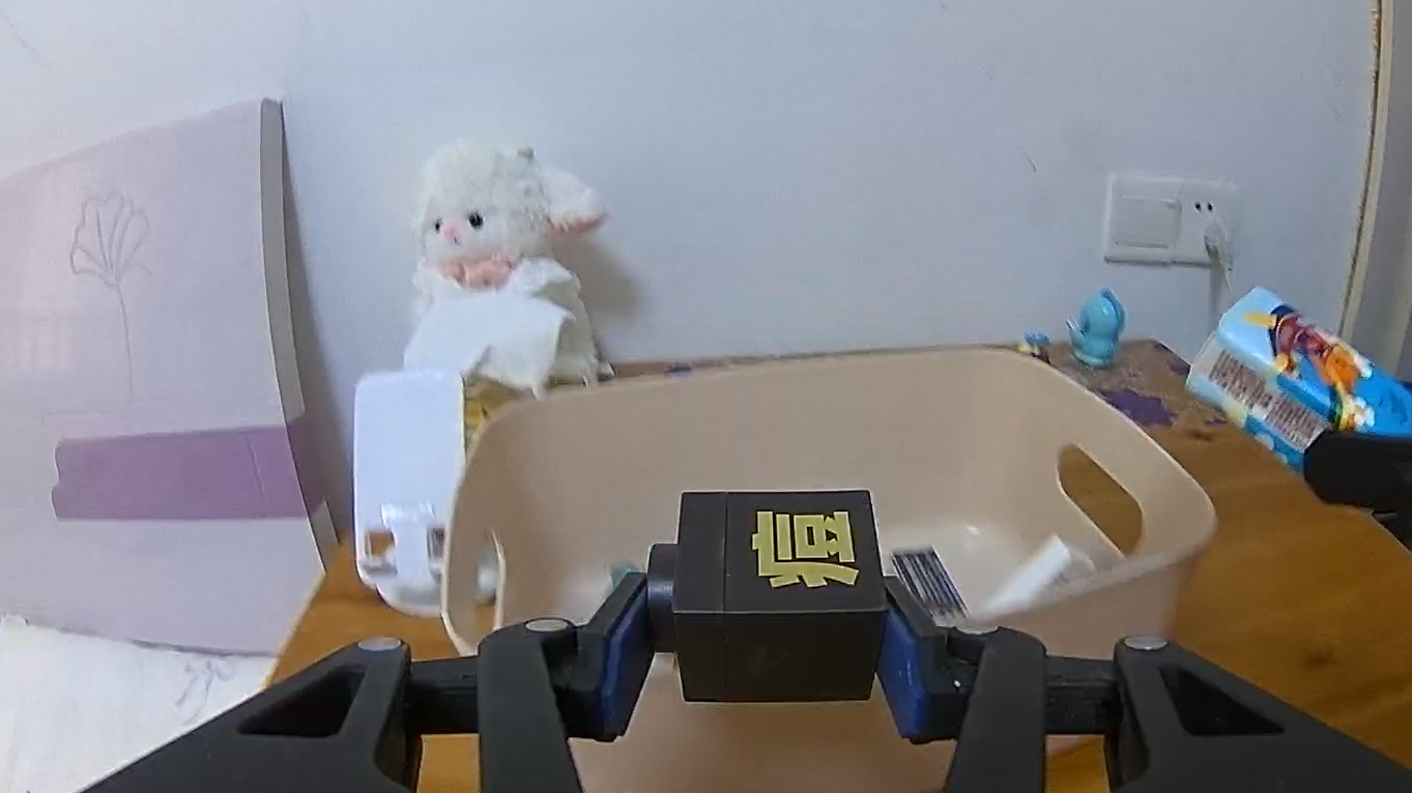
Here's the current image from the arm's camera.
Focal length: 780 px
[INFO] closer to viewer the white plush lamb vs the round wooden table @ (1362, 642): The round wooden table.
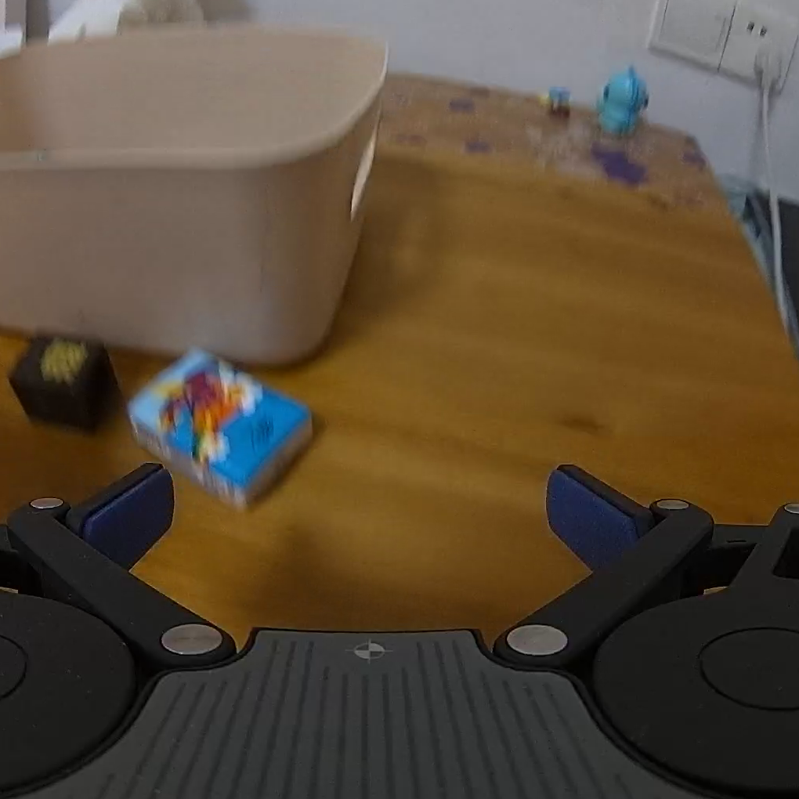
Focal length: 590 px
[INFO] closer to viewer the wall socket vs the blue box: The blue box.
